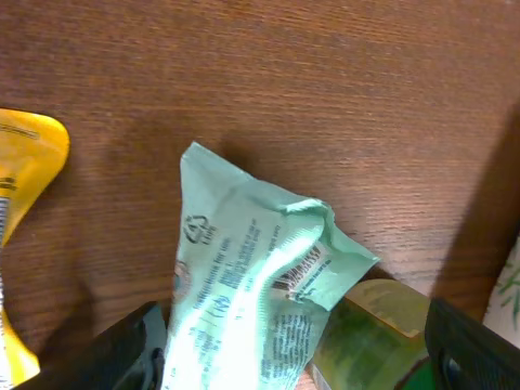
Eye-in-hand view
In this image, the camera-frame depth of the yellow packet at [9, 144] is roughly 113 millimeters.
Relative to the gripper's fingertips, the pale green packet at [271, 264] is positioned 8 millimeters to the left, 1 millimeter up and 23 millimeters forward.
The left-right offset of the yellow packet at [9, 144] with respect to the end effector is 93 millimeters to the left.
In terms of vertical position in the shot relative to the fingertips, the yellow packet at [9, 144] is further up.
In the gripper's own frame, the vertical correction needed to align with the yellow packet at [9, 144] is 38 millimeters up.
